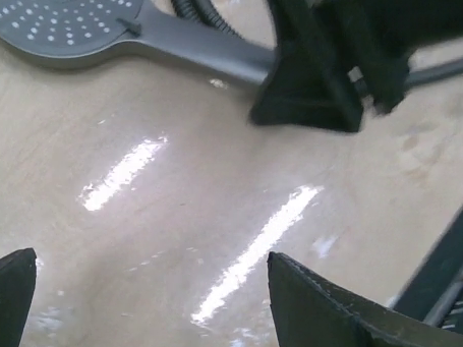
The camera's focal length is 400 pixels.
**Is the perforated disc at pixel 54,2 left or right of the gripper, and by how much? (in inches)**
2.8 in to the left

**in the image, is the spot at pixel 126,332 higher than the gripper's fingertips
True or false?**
false

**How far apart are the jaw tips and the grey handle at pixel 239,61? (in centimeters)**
17.7 cm

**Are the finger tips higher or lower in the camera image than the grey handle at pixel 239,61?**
lower

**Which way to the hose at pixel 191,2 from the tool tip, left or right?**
right

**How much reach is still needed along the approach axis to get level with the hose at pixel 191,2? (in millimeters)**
232 mm

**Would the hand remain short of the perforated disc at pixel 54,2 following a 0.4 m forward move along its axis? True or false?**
false

